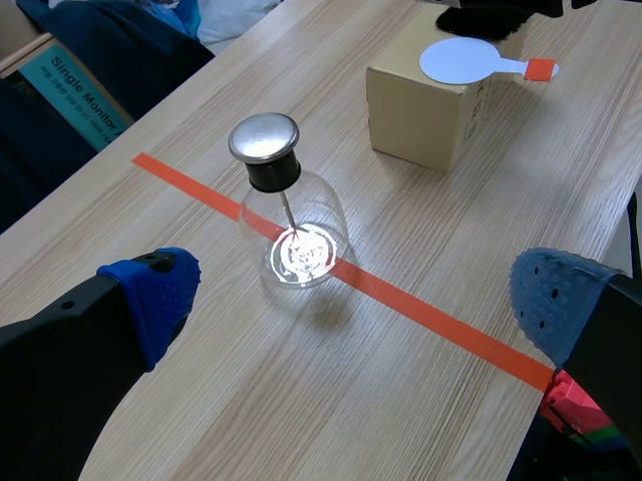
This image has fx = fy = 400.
- measured depth of the flask @ x=288, y=227: 12.6 inches
- 3D dist point x=204, y=139 to the flask @ x=288, y=227: 10.6 inches
- depth of the gold box @ x=421, y=110: 14.6 inches
- farther one between point x=204, y=139 and point x=568, y=303: point x=204, y=139
- distance camera to point x=252, y=147: 10.3 inches
